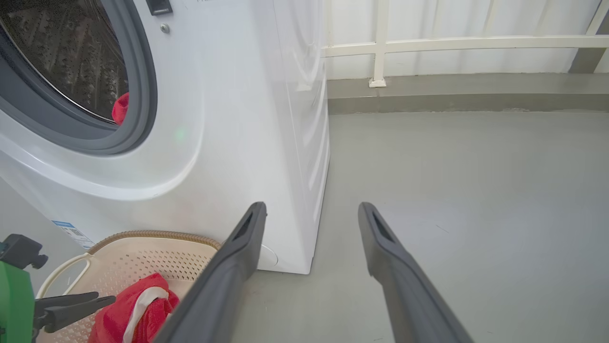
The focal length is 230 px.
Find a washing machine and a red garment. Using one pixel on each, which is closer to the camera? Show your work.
Washing machine: pixel (216, 146), depth ≈ 28.3 cm
Red garment: pixel (121, 105), depth ≈ 32.1 cm
Depths: 28.3 < 32.1
Answer: washing machine
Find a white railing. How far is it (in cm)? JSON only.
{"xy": [462, 44], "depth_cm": 92.5}
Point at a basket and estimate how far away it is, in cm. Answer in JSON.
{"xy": [136, 254], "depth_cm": 47.4}
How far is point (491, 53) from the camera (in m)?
0.992
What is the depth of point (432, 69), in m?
1.085
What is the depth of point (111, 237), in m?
0.440
